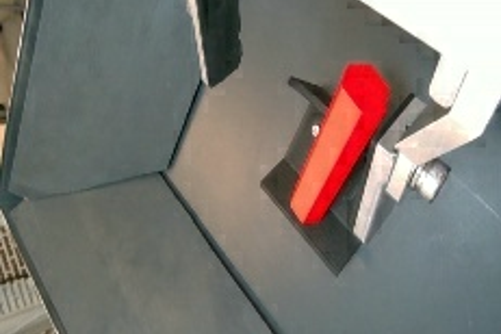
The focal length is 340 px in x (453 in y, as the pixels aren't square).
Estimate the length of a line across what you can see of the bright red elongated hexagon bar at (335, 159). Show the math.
Real span ~ 14.8 cm
Opposite edges: (309, 222), (374, 69)
Span in the image = sqrt((374 - 309)**2 + (222 - 69)**2) = 166 px
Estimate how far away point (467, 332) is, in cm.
33.4
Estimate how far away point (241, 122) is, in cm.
45.1
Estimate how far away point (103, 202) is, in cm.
51.6
